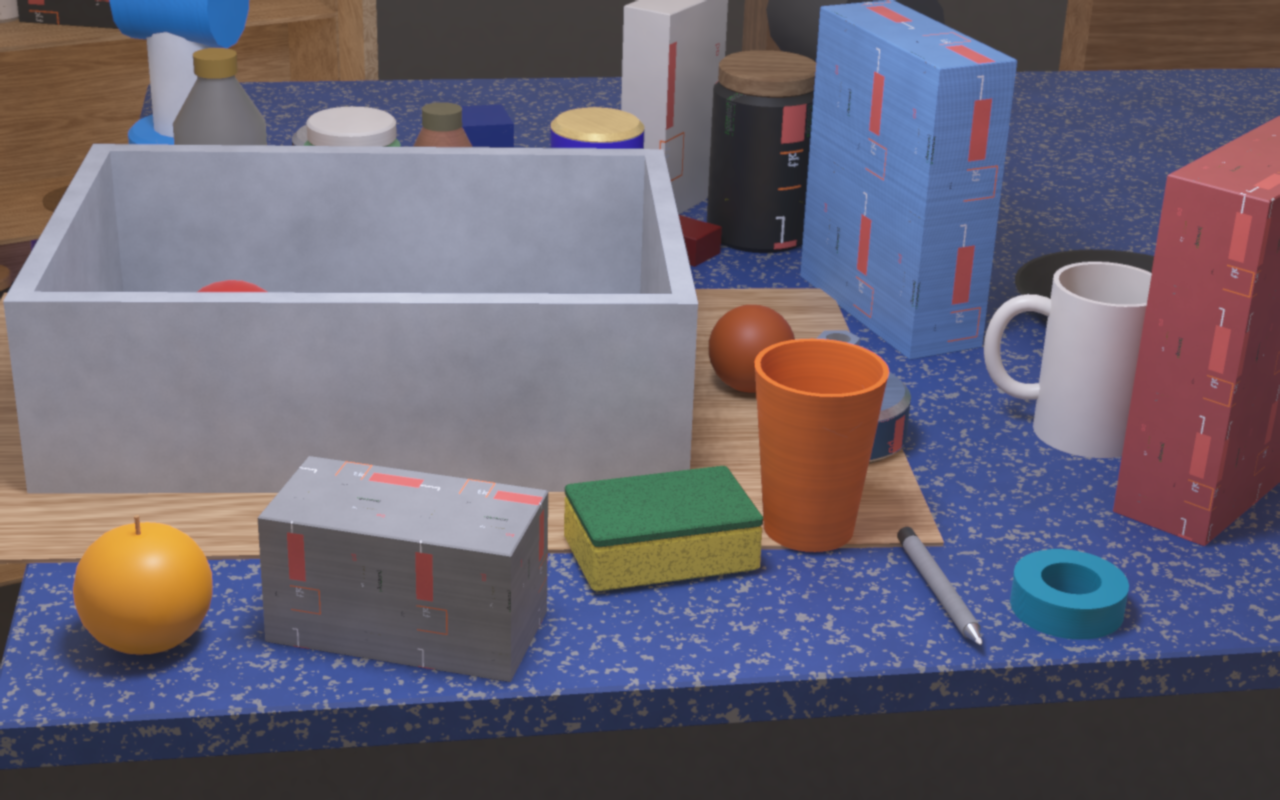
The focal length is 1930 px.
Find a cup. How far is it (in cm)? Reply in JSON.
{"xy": [816, 438], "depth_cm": 103.4}
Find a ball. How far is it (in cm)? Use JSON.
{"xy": [744, 343], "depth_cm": 121.8}
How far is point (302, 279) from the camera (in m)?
1.32
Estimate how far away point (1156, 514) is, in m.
1.11
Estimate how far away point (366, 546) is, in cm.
94.2
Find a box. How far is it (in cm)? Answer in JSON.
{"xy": [906, 174], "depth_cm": 127.6}
